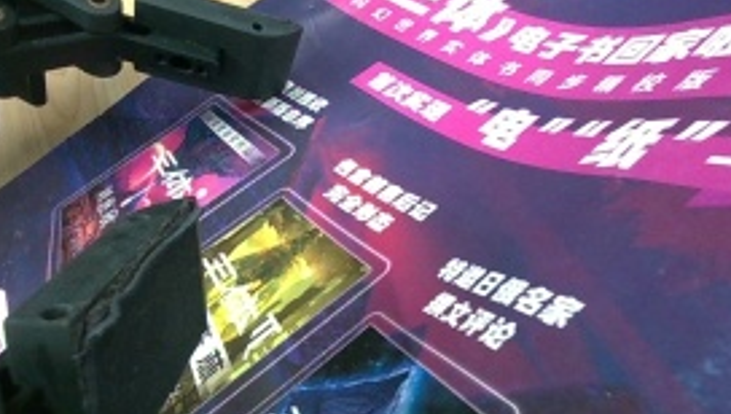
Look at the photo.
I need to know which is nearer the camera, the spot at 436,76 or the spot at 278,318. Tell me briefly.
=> It's the spot at 278,318.
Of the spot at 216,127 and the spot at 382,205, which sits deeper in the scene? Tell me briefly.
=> The spot at 216,127, I'd say.
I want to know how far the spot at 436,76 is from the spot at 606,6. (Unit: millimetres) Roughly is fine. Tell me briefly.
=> Straight line: 46 millimeters.
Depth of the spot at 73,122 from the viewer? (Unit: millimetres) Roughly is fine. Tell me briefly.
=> Approximately 244 millimeters.
